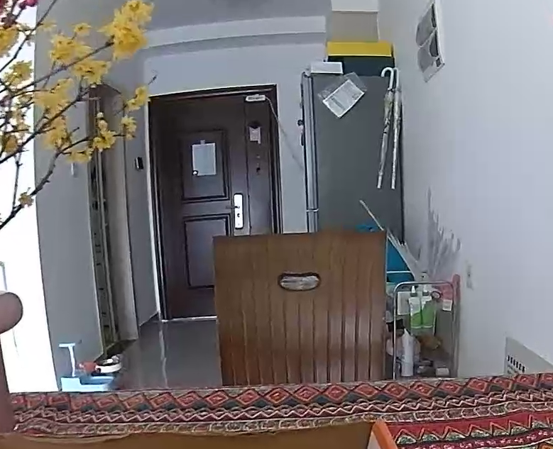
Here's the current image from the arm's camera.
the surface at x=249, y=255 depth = 1.21 meters.
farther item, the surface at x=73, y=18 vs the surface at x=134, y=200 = The surface at x=134, y=200.
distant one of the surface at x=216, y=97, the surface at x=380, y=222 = The surface at x=216, y=97.
